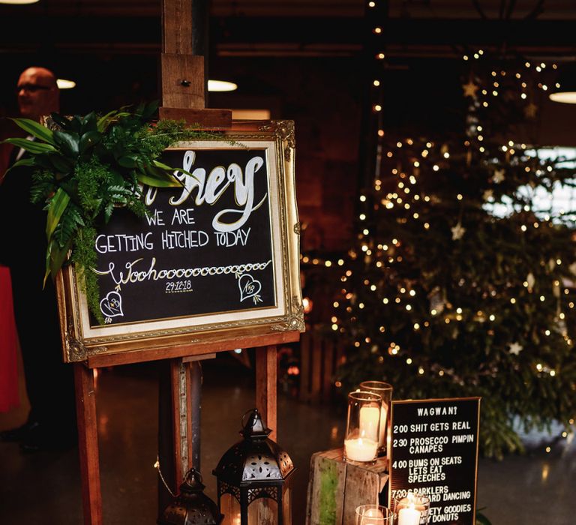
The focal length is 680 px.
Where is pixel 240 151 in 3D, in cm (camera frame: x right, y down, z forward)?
(-16, -37, 225)

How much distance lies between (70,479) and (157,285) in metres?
1.94

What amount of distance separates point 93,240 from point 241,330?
0.58 metres

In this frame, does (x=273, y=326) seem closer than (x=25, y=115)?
Yes

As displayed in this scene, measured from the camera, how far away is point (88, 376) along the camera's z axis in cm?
206

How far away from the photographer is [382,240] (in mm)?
4273

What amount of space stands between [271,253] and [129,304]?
1.73ft

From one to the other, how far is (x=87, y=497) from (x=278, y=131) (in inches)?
51.8

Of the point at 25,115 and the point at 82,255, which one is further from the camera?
the point at 25,115

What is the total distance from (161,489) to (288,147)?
133 centimetres

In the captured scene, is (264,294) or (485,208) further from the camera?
(485,208)

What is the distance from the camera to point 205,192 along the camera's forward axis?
220 centimetres

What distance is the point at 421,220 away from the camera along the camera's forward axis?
4.05 meters

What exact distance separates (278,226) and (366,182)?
3038 millimetres

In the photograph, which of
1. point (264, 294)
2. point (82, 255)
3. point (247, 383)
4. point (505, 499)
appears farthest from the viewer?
point (247, 383)

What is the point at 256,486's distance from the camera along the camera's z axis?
207 cm

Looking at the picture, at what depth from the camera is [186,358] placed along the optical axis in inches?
87.4

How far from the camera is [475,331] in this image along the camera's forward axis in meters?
3.95

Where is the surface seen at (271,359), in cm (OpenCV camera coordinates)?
(-6, 34, 241)

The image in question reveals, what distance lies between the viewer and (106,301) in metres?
2.03

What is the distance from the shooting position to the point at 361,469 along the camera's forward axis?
7.82 ft

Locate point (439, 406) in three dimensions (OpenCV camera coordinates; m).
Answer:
(0.54, 0.51, 2.44)

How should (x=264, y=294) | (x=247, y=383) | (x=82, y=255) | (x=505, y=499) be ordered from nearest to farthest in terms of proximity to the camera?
(x=82, y=255)
(x=264, y=294)
(x=505, y=499)
(x=247, y=383)
